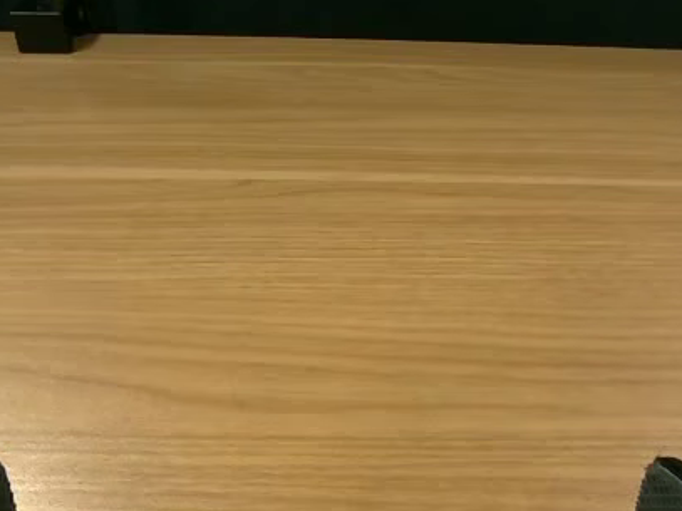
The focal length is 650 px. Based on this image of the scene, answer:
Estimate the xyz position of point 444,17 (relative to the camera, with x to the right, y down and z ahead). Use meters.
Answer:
(0.107, -0.246, 0.673)

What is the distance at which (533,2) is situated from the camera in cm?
66.3

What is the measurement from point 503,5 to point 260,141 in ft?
1.183

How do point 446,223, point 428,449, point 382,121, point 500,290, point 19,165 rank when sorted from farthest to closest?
1. point 382,121
2. point 19,165
3. point 446,223
4. point 500,290
5. point 428,449

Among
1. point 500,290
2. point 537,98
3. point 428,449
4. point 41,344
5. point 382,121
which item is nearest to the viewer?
point 428,449

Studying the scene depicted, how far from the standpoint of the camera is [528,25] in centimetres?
67.7

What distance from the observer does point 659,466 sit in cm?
9.1

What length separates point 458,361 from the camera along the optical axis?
298mm

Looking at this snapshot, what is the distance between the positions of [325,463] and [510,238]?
0.180m

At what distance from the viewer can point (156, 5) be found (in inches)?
26.15

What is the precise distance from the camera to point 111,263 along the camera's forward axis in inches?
13.29

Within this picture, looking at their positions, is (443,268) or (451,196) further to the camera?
(451,196)

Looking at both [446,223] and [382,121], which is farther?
[382,121]

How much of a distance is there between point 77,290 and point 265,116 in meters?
0.205

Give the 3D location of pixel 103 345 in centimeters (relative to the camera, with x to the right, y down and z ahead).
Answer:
(-10.9, 4.1, 29.4)

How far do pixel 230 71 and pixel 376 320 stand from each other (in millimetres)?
299

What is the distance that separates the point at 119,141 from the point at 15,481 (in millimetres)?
256

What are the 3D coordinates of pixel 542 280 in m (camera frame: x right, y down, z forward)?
(0.105, 0.013, 0.344)

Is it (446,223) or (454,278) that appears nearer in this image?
(454,278)

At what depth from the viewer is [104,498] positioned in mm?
237

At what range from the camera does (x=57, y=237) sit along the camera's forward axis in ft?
1.159

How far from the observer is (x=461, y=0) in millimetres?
664

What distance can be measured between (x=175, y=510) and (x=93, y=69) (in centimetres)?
40.1
